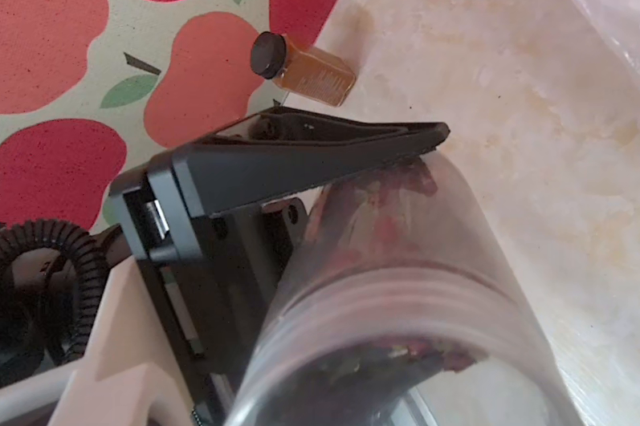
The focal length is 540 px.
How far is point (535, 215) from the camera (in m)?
0.433
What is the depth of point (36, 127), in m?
0.593
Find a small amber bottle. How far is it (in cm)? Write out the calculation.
Position in the image: (307, 71)
Edge pixels: (251, 49), (351, 89)
Size in pixels = sqrt((351 - 251)^2 + (89 - 49)^2) = 108 px
True size ≈ 11.4 cm
Distance = focal length * true size / size in pixels = 540 * 11.4 / 108 = 57.0 cm
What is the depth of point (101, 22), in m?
0.568
